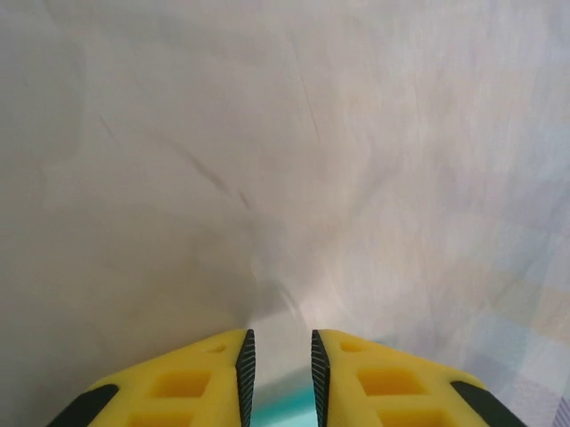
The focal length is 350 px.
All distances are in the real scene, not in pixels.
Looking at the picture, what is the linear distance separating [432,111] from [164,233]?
99 millimetres

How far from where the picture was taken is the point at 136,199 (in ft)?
0.22

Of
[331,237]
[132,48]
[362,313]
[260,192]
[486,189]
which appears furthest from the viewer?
[486,189]

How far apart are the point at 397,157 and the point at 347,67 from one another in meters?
0.04

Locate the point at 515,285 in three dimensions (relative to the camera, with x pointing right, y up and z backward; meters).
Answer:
(0.159, -0.048, -0.234)

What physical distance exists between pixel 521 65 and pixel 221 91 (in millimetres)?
152

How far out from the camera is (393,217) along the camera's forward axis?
12.2 cm

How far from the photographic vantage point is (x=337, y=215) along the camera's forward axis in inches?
4.09

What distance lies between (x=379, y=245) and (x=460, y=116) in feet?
0.20

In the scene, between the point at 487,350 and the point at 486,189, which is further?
the point at 487,350

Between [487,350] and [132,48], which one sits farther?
[487,350]

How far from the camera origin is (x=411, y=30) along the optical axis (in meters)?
0.10

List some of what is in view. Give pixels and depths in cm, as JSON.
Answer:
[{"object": "paper plane", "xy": [284, 411], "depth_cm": 11.2}]

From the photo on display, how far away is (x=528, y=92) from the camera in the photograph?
16.7 cm

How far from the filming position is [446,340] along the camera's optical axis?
182 mm

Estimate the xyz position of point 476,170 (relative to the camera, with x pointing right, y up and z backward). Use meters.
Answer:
(0.087, 0.020, -0.153)

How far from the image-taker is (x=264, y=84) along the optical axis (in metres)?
0.08

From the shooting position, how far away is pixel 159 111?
0.07 metres
